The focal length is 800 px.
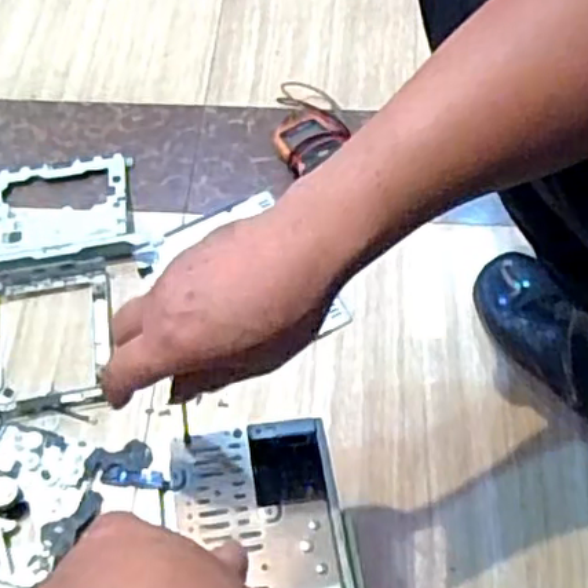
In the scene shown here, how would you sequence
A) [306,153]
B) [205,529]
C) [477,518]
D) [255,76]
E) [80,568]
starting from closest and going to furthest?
1. [80,568]
2. [205,529]
3. [477,518]
4. [306,153]
5. [255,76]

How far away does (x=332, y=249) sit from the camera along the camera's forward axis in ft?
1.245

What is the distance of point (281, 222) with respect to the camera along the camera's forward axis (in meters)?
0.387

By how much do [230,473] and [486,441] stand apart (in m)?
0.293

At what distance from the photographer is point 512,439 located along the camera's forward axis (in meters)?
0.712

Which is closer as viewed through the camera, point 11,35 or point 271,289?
point 271,289

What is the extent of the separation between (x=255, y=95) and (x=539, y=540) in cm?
57.0

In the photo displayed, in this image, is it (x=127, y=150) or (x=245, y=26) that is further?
(x=245, y=26)

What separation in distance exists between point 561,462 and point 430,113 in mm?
429

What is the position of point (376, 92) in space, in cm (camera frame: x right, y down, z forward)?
(9.5, -23.2, 91.5)

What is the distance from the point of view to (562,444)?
0.702 meters

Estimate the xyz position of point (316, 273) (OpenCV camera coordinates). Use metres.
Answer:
(0.011, -0.010, 0.382)

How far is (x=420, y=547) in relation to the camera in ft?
2.192

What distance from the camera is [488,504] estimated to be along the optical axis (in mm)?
683

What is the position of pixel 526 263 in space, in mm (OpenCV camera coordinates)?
(211, -27, 719)

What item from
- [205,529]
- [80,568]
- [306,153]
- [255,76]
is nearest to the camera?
[80,568]

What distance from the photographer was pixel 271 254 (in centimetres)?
38.4

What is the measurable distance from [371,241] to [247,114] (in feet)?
1.901

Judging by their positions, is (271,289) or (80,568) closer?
(80,568)

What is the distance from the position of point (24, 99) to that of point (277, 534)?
66.3cm

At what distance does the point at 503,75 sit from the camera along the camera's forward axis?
362 mm

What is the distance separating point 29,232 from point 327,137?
320 millimetres

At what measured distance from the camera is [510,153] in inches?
14.78
